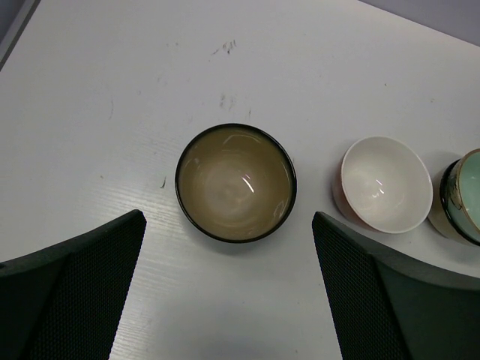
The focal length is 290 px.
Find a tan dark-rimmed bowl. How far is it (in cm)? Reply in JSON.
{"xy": [235, 178], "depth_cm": 34.4}
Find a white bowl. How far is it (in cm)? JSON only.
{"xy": [385, 180], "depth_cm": 37.8}
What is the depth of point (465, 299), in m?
0.05
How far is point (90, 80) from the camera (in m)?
0.36
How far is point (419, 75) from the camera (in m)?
0.46
